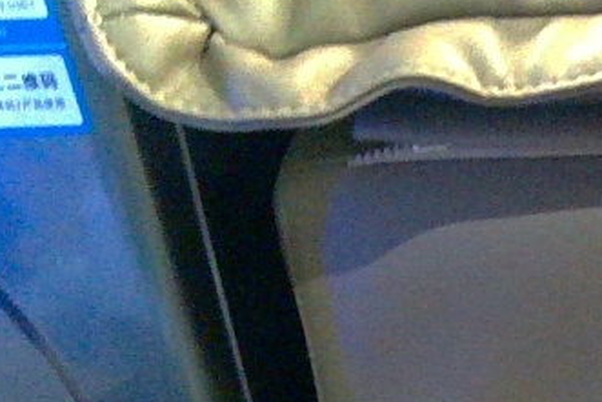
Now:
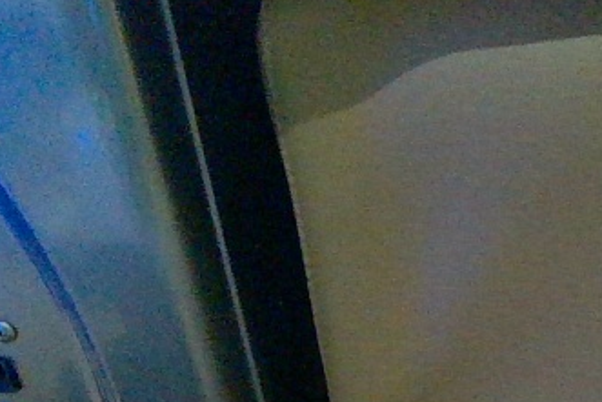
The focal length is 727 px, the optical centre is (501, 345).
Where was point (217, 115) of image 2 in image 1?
[238, 266]
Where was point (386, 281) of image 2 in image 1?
out of view
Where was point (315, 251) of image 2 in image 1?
[328, 383]
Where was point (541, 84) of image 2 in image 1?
[532, 249]
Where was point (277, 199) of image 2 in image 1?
[291, 328]
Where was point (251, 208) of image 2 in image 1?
[269, 340]
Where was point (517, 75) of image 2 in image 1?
[510, 241]
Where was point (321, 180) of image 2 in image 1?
[333, 326]
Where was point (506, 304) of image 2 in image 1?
out of view
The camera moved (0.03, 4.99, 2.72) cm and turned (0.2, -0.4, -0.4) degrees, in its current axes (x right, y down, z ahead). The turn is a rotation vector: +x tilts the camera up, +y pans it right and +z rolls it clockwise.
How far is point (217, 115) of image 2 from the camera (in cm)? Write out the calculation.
Same point in image 1: (238, 266)
Lens distortion: small
Without the rotation = (238, 266) rotated by (-0.2, 0.4, 0.4) degrees = (244, 267)
Shift in y = 267 - 115 = 152 px
Pixels from centre = 267 - 345 = -78 px
Depth = (focal length * move down - pixels from centre * move ahead) / shift = (727 * 4.99 - (-78) * 2.72) / 152 = (3627.73 - (-212.16)) / 152 = 3839.89 / 152 = 25.3 cm
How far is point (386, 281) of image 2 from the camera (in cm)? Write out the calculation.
Same point in image 1: out of view, so can't triangulate
Depth ~ 26.6 cm
